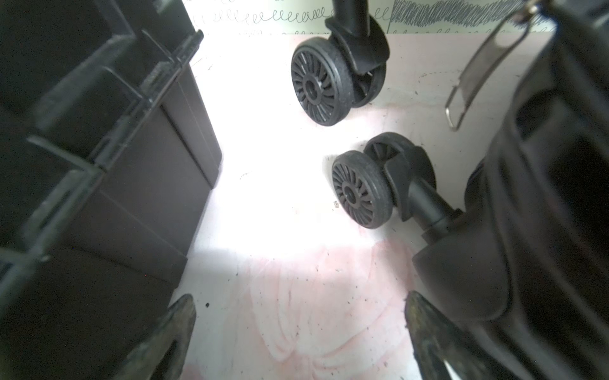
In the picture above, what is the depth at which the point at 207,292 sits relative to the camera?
0.455ft

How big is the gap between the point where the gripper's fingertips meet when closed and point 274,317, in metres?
0.046

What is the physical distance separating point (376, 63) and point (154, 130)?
155 mm

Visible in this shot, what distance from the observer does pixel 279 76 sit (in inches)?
10.63

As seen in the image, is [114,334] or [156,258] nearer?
[114,334]

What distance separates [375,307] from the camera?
0.428 ft

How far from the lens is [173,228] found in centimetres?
13.0

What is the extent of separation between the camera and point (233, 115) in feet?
0.764

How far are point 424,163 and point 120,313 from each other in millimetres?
166

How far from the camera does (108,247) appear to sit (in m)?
0.085

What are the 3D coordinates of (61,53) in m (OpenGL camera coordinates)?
(-0.075, 0.039, -0.066)

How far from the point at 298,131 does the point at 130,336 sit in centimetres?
18.3

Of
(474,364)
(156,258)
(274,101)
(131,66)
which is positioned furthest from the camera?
(274,101)

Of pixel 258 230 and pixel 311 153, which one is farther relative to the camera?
pixel 311 153

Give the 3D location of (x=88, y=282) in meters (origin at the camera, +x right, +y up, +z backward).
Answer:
(-0.078, -0.033, -0.078)

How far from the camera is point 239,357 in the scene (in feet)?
0.394

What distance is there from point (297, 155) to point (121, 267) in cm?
14.3

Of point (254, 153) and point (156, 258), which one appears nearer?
point (156, 258)

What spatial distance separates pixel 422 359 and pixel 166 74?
0.161 m

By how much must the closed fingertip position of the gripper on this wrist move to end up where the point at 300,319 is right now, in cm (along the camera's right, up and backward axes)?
(-0.1, -2.5, -3.4)

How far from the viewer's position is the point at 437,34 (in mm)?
317

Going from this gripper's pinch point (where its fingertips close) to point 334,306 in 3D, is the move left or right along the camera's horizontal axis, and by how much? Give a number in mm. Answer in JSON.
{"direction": "right", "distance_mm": 20}

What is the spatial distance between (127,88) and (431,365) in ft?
0.508

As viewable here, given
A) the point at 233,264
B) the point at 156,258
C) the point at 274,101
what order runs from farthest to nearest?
the point at 274,101 → the point at 233,264 → the point at 156,258

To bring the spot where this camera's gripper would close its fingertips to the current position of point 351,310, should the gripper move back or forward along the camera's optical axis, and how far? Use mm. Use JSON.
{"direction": "forward", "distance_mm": 35}

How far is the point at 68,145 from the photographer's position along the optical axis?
6.7cm

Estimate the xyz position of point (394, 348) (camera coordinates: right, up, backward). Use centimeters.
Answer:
(5.2, -8.6, -11.9)
